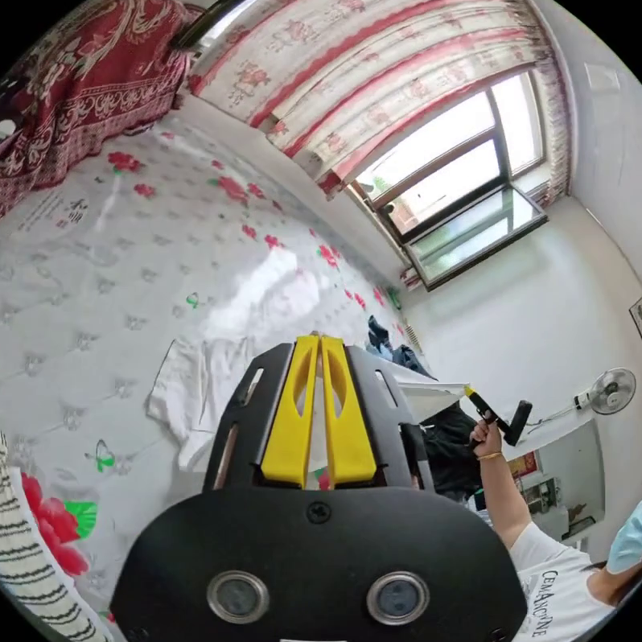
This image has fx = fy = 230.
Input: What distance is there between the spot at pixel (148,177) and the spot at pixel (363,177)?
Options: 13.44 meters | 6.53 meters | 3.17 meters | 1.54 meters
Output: 1.54 meters
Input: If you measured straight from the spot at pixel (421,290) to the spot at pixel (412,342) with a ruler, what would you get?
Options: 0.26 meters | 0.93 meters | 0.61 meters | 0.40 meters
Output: 0.61 meters
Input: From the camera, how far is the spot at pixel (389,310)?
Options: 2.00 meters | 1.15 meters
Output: 2.00 meters
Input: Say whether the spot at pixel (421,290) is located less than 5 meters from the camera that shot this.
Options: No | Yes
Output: Yes
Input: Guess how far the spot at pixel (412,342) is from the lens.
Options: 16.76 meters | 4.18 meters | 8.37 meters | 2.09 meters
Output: 2.09 meters
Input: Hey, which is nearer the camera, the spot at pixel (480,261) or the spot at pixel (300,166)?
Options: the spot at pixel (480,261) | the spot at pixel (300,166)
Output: the spot at pixel (300,166)
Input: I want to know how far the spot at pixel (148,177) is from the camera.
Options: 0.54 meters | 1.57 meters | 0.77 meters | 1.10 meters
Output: 0.54 meters
